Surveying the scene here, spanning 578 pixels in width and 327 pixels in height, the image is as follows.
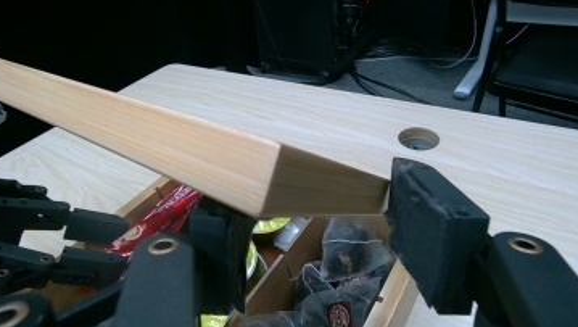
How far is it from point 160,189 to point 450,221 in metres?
0.28

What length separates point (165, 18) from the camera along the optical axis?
1.56 meters

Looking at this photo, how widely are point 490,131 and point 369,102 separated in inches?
6.60

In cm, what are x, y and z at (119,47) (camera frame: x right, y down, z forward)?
(-67.3, -46.3, 138.7)

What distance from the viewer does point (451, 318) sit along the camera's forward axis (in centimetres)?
26.5

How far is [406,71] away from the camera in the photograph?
1953 millimetres

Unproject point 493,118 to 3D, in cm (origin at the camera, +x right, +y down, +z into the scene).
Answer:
(26.9, -5.9, 45.6)

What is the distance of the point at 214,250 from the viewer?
0.07 metres

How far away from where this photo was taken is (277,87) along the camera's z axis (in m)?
0.60

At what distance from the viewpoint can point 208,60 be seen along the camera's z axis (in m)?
1.87

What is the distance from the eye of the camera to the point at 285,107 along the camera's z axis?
0.54 m

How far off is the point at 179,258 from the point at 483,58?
2.10 meters

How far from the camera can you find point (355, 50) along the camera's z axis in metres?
2.04

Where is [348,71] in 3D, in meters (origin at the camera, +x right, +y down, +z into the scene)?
(0.347, -0.534, 2.028)

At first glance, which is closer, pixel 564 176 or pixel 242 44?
pixel 564 176

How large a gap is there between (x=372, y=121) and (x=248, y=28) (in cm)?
163.2

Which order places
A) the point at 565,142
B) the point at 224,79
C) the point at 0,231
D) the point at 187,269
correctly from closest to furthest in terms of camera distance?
the point at 187,269
the point at 0,231
the point at 565,142
the point at 224,79

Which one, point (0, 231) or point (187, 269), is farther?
point (0, 231)

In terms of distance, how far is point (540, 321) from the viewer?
50 millimetres

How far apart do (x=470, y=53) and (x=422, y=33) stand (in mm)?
297

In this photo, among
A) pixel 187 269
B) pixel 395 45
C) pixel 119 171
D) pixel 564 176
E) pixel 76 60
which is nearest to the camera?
pixel 187 269

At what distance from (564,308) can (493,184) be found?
1.177 feet

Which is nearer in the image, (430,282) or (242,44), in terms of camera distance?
(430,282)
